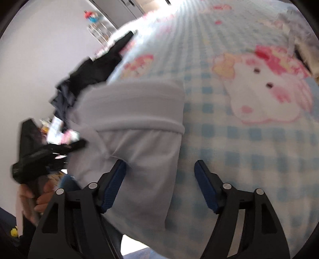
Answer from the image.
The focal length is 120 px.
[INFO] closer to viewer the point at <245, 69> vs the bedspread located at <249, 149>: bedspread located at <249, 149>
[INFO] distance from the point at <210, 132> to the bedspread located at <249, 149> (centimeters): 5
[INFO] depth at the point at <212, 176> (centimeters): 9
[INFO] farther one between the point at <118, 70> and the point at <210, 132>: point at <118, 70>
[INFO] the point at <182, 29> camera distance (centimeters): 33
